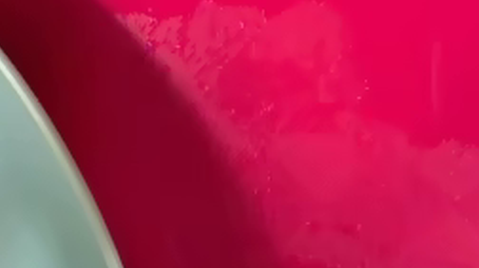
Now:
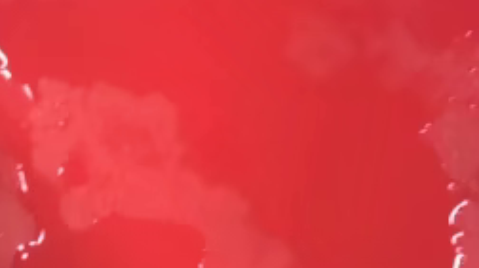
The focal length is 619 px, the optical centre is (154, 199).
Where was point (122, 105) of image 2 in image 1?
[244, 35]
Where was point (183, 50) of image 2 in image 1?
out of view
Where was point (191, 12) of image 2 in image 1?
out of view
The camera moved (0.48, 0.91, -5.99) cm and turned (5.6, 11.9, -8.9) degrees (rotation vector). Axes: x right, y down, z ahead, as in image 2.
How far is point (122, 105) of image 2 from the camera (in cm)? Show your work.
In image 1: (244, 35)
Lens distortion: small
Without the rotation = (244, 35) rotated by (-5.6, -11.9, 8.9) degrees = (134, 105)
Parallax in x = 134 - 122 = 12 px
Pixels from centre = 134 - 154 = -20 px
Depth = (focal length * move right - pixels from centre * move ahead) / parallax = (619 * 0.48 - (-20) * (-5.99)) / 12 = (297.12 - 119.8) / 12 = 177.32 / 12 = 14.8 cm
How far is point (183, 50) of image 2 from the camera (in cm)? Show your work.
In image 1: out of view, so can't triangulate
Depth ~ 15.1 cm
